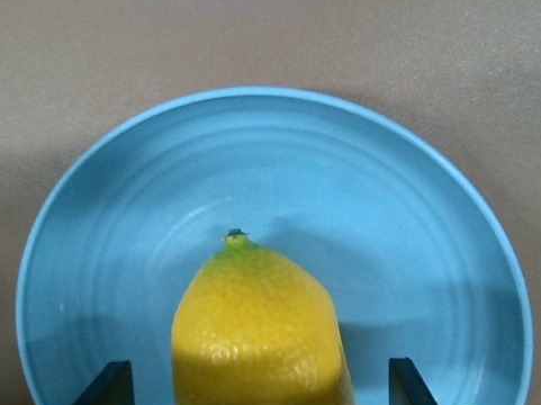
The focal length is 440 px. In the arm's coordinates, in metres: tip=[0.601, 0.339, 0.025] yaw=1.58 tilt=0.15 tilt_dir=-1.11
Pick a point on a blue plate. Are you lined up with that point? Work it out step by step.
Blue plate: pixel (267, 160)
Spot straight below the gripper: (261, 365)
Gap right in the picture ≈ 0.000 m
Gap up in the picture ≈ 0.075 m
Picture right, in the arm's axes = (cos(yaw), sin(yaw)) = (cos(1.58), sin(1.58)) = (-0.009, 1.000)
Picture up, in the arm's axes = (-sin(yaw), cos(yaw)) = (-1.000, -0.009)
Move = gap right × picture right + gap up × picture up = 0.000 × (-0.009, 1.000) + 0.075 × (-1.000, -0.009) = (-0.075, -0.001) m
Target = tip + move = (0.601, 0.339) + (-0.075, -0.001) = (0.526, 0.338) m
Length of the move = √((-0.075)² + (-0.001)²) = 0.075 m
Lined up (within 0.02 m)? 0.075 ≥ 0.02, so no
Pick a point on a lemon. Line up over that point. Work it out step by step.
Lemon: pixel (262, 357)
Spot straight below the gripper: (261, 365)
Gap right in the picture ≈ 0.006 m
Gap up in the picture ≈ 0.022 m
Picture right, in the arm's axes = (cos(yaw), sin(yaw)) = (cos(1.58), sin(1.58)) = (-0.009, 1.000)
Picture up, in the arm's axes = (-sin(yaw), cos(yaw)) = (-1.000, -0.009)
Move = gap right × picture right + gap up × picture up = 0.006 × (-0.009, 1.000) + 0.022 × (-1.000, -0.009) = (-0.022, 0.006) m
Target = tip + move = (0.601, 0.339) + (-0.022, 0.006) = (0.579, 0.345) m
Length of the move = √((-0.022)² + 0.006²) = 0.023 m
Lined up before moving (within 0.02 m)? 0.023 ≥ 0.02, so no
